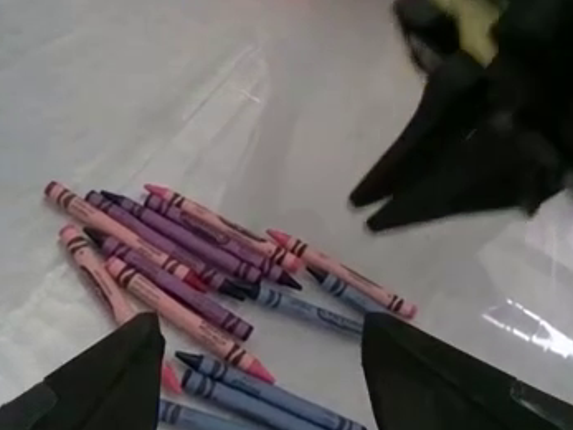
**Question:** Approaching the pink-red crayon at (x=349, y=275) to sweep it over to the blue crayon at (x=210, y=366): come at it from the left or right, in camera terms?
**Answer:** Right.

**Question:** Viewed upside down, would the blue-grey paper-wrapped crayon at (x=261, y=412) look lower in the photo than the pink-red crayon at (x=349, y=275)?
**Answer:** No.

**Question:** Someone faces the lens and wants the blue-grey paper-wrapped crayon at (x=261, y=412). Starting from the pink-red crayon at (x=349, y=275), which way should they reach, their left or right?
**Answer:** Right.

